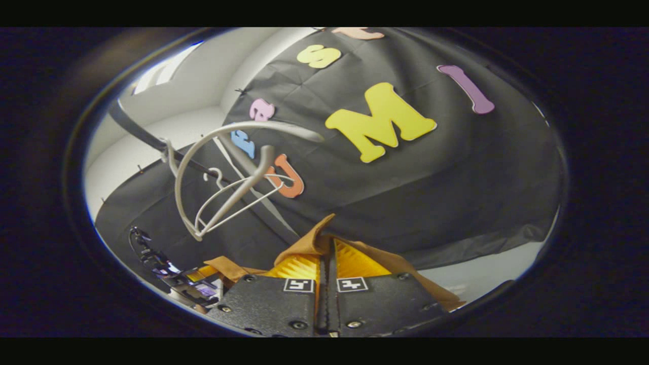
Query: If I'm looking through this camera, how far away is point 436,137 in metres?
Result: 0.376
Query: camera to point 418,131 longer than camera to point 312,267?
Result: Yes.
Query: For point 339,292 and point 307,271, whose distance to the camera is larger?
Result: point 307,271
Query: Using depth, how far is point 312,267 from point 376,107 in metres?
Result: 0.564
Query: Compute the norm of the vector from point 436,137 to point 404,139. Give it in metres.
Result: 0.136
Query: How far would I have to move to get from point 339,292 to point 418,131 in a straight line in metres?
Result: 0.568
